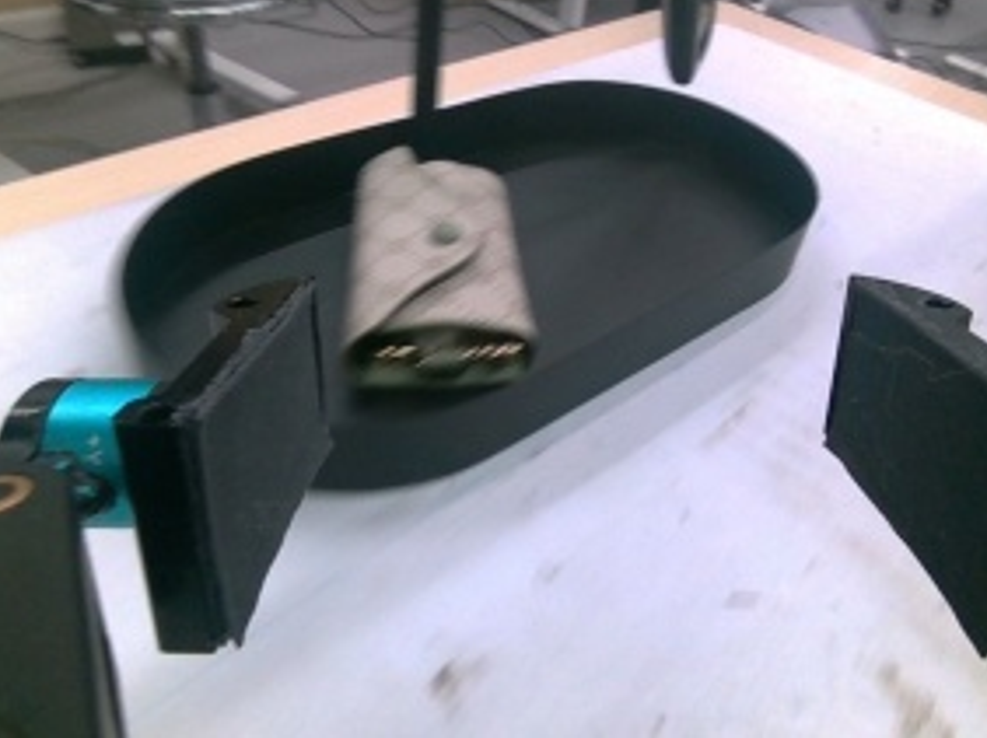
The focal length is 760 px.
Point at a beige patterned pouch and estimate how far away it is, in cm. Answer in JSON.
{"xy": [442, 330], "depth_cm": 23.6}
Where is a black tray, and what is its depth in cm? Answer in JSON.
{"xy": [663, 197], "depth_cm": 37.0}
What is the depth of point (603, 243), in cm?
33.4
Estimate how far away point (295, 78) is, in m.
1.931
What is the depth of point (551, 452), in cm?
24.1
